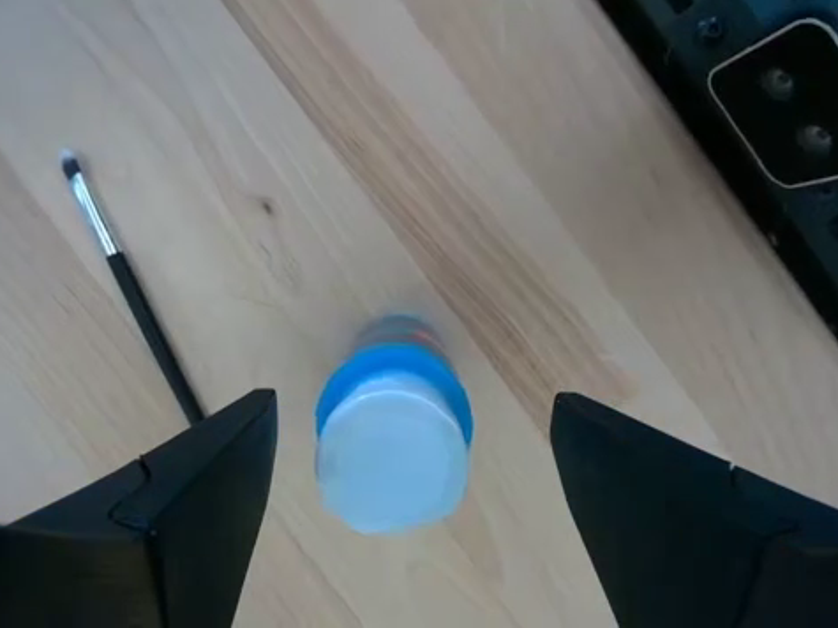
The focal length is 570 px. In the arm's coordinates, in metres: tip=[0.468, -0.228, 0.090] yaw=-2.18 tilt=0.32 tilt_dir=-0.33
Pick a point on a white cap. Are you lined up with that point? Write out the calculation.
White cap: pixel (392, 454)
Spot straight below the gripper: (412, 415)
Error right in the image ≈ -0.004 m
Error up in the image ≈ -0.005 m
Image right, in the arm's axes = (cos(yaw), sin(yaw)) = (cos(-2.18), sin(-2.18)) = (-0.572, -0.820)
Image up, in the arm's axes = (-sin(yaw), cos(yaw)) = (0.820, -0.572)
Move = error right · image right + error up · image up = -0.004 · (-0.572, -0.820) + (-0.005) · (0.820, -0.572) = (-0.002, 0.006) m
New position = tip + move = (0.468, -0.228) + (-0.002, 0.006) = (0.466, -0.222) m
Length of the move = √((-0.002)² + 0.006²) = 0.006 m
Lined up (within 0.02 m)? 0.006 < 0.02, so yes
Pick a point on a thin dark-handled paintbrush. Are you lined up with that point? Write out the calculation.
Thin dark-handled paintbrush: pixel (69, 166)
Spot straight below the gripper: (412, 415)
Error right in the image ≈ -0.119 m
Error up in the image ≈ 0.067 m
Image right, in the arm's axes = (cos(yaw), sin(yaw)) = (cos(-2.18), sin(-2.18)) = (-0.572, -0.820)
Image up, in the arm's axes = (-sin(yaw), cos(yaw)) = (0.820, -0.572)
Move = error right · image right + error up · image up = -0.119 · (-0.572, -0.820) + 0.067 · (0.820, -0.572) = (0.123, 0.059) m
New position = tip + move = (0.468, -0.228) + (0.123, 0.059) = (0.591, -0.169) m
Length of the move = √(0.123² + 0.059²) = 0.136 m
Lined up (within 0.02 m)? 0.136 ≥ 0.02, so no
